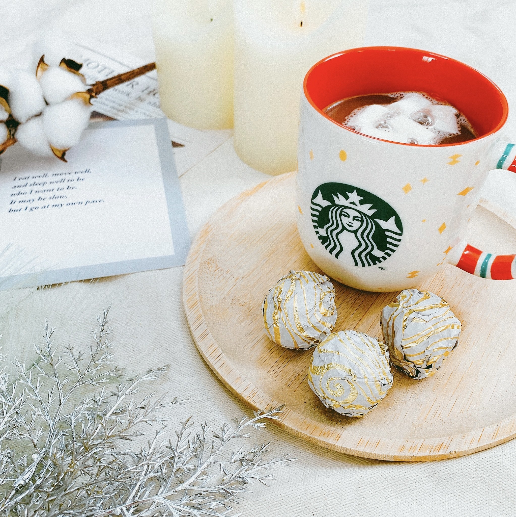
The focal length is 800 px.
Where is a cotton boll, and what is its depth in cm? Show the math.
Location: (25, 96)
Opposite edges: (23, 70), (27, 120)
Size in the image = √((27 - 23)² + (120 - 70)²) = 50 px
True size ≈ 2.6 cm
Depth = focal length · true size / size in the image = 800 · 2.6 / 50 = 41.6 cm
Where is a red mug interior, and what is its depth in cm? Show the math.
Location: (407, 79)
Opposite edges: (311, 68), (506, 99)
Size in the image = √((506 - 311)² + (99 - 68)²) = 197 px
True size ≈ 9.0 cm
Depth = focal length · true size / size in the image = 800 · 9.0 / 197 = 36.5 cm
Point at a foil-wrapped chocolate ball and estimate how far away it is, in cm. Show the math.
Location: (419, 332)
Opposite edges: (415, 289), (423, 378)
Size in the image = √((423 - 415)² + (378 - 289)²) = 89 px
True size ≈ 3.6 cm
Depth = focal length · true size / size in the image = 800 · 3.6 / 89 = 32.4 cm
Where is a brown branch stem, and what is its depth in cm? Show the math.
Location: (119, 79)
Opposite edges: (88, 92), (155, 65)
Size in the image = √((155 - 88)² + (92 - 65)²) = 72 px
True size ≈ 4.3 cm
Depth = focal length · true size / size in the image = 800 · 4.3 / 72 = 47.8 cm
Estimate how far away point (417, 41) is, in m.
0.588
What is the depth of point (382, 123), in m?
0.353
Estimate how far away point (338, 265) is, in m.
0.354
